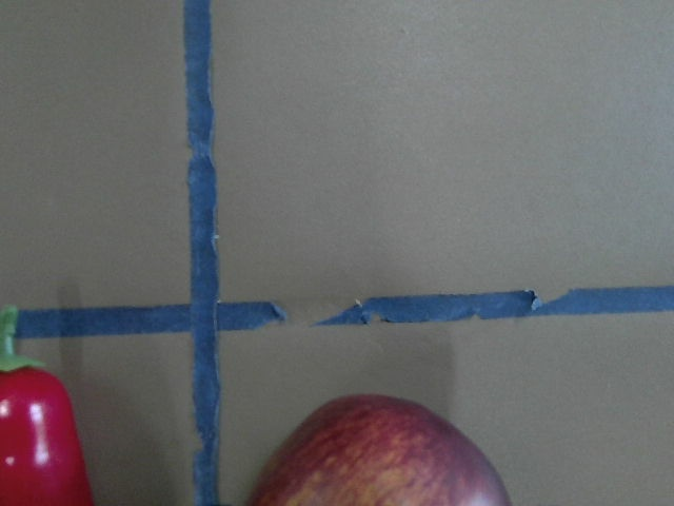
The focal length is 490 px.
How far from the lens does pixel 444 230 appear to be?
7.33 inches

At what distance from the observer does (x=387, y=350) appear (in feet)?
0.594

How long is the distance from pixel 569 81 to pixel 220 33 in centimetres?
13.8

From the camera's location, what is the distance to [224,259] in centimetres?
17.8

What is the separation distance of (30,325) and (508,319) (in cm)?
17.4

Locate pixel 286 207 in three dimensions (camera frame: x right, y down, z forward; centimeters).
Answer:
(-1.9, -1.6, 18.1)

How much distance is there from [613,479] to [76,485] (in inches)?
7.50

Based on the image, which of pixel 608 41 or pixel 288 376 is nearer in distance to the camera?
pixel 288 376

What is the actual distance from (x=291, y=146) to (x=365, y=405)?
0.321ft

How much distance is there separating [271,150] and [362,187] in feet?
0.122

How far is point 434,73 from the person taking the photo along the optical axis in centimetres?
19.0

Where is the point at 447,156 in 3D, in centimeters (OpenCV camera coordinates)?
(4.2, -3.7, 18.8)

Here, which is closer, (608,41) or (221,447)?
(221,447)

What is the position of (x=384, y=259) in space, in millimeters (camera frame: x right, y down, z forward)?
(18, 3, 183)

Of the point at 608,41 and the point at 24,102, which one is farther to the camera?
the point at 608,41

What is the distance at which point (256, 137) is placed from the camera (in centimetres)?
18.2

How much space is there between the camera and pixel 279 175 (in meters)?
0.182

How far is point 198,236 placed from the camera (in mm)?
178

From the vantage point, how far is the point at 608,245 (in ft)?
0.628

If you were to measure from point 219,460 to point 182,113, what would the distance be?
0.126m

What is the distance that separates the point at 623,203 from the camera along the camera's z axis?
0.193m
